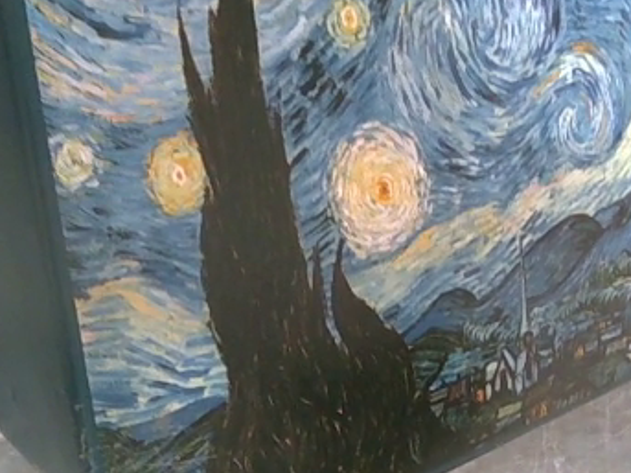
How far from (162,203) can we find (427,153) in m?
0.054

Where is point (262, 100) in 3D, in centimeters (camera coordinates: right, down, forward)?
(-0.8, -2.1, 11.4)

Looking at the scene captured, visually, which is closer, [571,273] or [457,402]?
[457,402]

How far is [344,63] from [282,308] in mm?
42

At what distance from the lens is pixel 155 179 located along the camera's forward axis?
0.341 ft

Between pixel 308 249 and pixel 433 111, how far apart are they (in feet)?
0.121

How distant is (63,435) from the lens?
10.7 cm

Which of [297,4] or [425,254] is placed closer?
[297,4]

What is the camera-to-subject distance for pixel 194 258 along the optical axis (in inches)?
4.27

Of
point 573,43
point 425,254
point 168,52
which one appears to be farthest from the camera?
point 573,43

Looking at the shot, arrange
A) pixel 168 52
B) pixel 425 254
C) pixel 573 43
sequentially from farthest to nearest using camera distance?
pixel 573 43 → pixel 425 254 → pixel 168 52

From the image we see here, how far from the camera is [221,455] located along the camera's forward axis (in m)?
0.114

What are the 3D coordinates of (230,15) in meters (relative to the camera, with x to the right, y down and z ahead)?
(-0.013, -0.032, 0.110)

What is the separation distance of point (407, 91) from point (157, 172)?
0.051 metres

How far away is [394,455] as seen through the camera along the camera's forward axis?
13.8 cm

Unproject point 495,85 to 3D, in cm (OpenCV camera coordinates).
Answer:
(3.5, -2.9, 14.6)

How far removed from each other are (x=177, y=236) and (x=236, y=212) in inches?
0.43

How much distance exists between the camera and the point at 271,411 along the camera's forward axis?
119 mm

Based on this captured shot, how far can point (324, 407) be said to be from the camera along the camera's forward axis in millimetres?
126

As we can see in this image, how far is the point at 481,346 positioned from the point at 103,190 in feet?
0.284

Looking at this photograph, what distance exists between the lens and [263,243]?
0.116 meters

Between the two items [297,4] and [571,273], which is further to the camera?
[571,273]

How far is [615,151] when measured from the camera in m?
0.173
